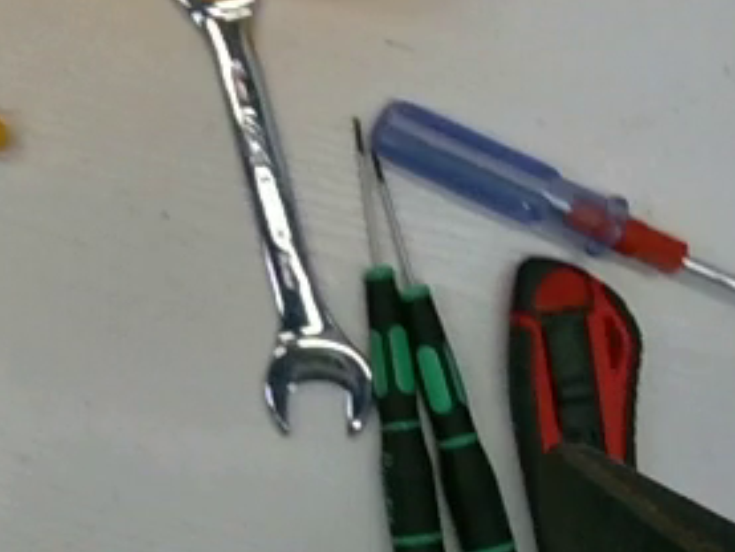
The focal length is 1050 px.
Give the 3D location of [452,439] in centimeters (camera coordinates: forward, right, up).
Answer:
(32.4, 2.5, -5.0)

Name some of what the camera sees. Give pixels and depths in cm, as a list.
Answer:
- silver wrench (264, 213): 33.5 cm
- blue-red screwdriver (569, 213): 33.0 cm

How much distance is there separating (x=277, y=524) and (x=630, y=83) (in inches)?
7.11

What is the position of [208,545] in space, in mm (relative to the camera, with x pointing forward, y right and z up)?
(328, -51, -86)

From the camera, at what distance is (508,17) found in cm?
34.8

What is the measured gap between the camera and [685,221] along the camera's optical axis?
34.6cm

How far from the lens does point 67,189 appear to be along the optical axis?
33.3 cm

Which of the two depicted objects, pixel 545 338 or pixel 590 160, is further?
pixel 590 160

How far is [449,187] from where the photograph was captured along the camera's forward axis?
1.100 ft

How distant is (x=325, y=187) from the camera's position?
0.339 metres

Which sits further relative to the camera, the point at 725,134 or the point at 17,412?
the point at 725,134

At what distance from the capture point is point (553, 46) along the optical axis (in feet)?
1.141

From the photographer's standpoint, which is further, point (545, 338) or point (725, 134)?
point (725, 134)

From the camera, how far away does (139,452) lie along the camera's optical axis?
1.079ft

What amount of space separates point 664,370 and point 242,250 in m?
0.139

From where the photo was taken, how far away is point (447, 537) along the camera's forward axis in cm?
33.2

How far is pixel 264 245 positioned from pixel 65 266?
6.5 cm

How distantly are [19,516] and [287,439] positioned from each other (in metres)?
0.091
